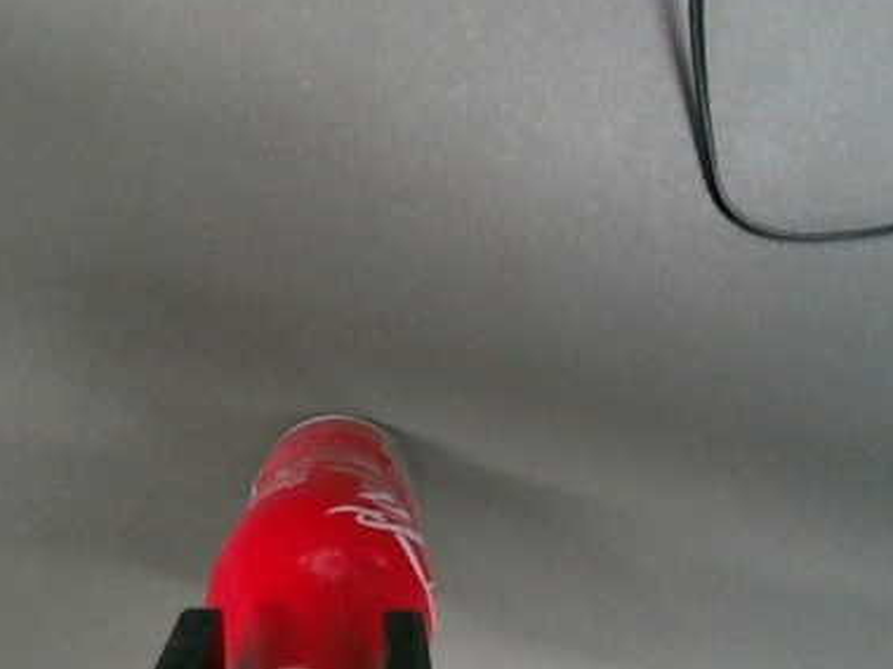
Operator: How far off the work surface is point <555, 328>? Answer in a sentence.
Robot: Relative to the work surface, the height of point <555, 328> is 0 mm.
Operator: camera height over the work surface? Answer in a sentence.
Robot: The camera is 307 mm above the work surface.
